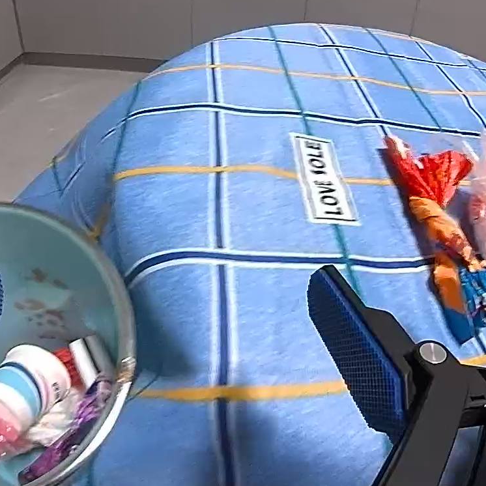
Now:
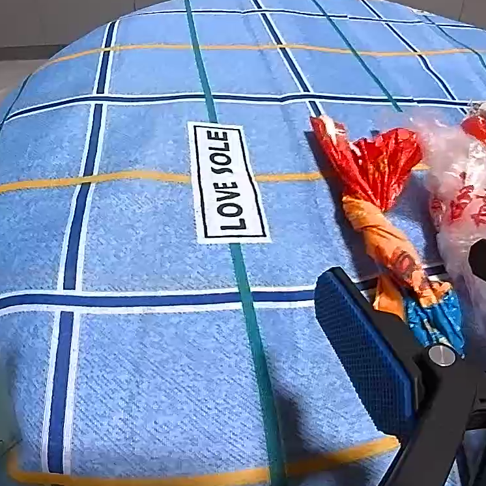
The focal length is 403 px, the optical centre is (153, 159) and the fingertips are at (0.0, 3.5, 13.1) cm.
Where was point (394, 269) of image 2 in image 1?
[451, 246]
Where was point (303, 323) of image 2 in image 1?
[385, 283]
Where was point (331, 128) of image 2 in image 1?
[400, 146]
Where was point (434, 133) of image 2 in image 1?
[477, 154]
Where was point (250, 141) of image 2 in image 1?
[337, 152]
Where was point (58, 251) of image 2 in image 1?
[206, 220]
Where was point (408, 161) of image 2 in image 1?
[458, 174]
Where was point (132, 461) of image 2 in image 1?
[283, 372]
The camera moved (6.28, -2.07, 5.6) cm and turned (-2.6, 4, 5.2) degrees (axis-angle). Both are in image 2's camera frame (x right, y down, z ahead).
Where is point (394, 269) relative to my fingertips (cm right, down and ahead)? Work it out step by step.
Match in image 1: (451, 246)
Lens distortion: noticeable, but triangulation still works here
Without the rotation = (451, 246) rotated by (2.6, -4, -5.2) degrees = (413, 199)
Parallax in y = 199 - 269 = -70 px
Pixels from centre = 199 - 159 = 40 px
Depth = (focal length · move down - pixels from centre · move ahead) / parallax = (403 · (-2.07) - 40 · 5.6) / (-70) = (-834.21 - 224) / (-70) = -1058.21 / (-70) = 15.1 cm
Right of the camera ≈ 10.7 cm
Down from the camera ≈ 4.9 cm
Offset = (right, down, depth) - fingertips = (10.7, 4.9, 15.1) - (0.0, 3.5, 13.1) = (10.7, 1.4, 2.0) cm
Would closing now pinch that exact spot? no
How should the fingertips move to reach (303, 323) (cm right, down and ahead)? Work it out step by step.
Match in image 1: (385, 283)
Lens distortion: noticeable, but triangulation still works here
Without the rotation = (385, 283) rotated by (2.6, -4, -5.2) degrees = (355, 240)
Parallax in y = 240 - 323 = -83 px
Pixels from centre = 240 - 159 = 81 px
Depth = (focal length · move down - pixels from centre · move ahead) / parallax = (403 · (-2.07) - 81 · 5.6) / (-83) = (-834.21 - 453.6) / (-83) = -1287.81 / (-83) = 15.5 cm
Right of the camera ≈ 6.5 cm
Down from the camera ≈ 7.0 cm
Offset = (right, down, depth) - fingertips = (6.5, 7.0, 15.5) - (0.0, 3.5, 13.1) = (6.5, 3.5, 2.4) cm
Would closing now pinch that exact spot? no
